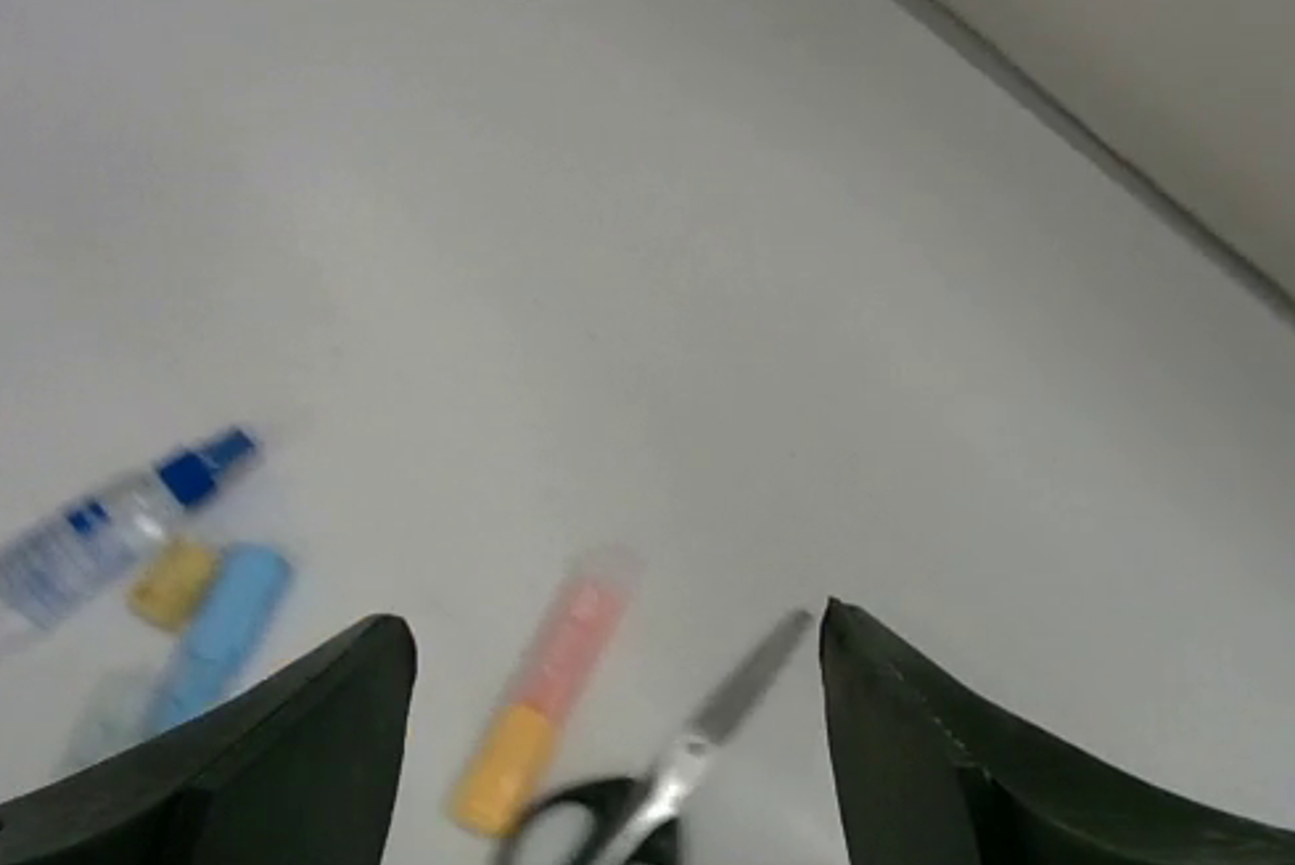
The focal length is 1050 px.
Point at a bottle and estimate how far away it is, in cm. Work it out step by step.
Pixel: (9, 596)
Edges: (79, 501), (123, 569)
Apparent size = sqrt((123 - 79)**2 + (569 - 501)**2) = 81 px
Real size ~ 3.1 cm
Depth = focal length * real size / apparent size = 1050 * 3.1 / 81 = 40.2 cm
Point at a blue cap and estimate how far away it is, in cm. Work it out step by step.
Pixel: (199, 469)
Edges: (171, 490), (251, 437)
Apparent size = sqrt((251 - 171)**2 + (490 - 437)**2) = 96 px
Real size ~ 3.7 cm
Depth = focal length * real size / apparent size = 1050 * 3.7 / 96 = 40.5 cm
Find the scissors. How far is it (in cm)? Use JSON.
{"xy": [632, 831], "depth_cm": 37.0}
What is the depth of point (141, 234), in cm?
49.9
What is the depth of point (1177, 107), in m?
0.502
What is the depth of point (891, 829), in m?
0.107
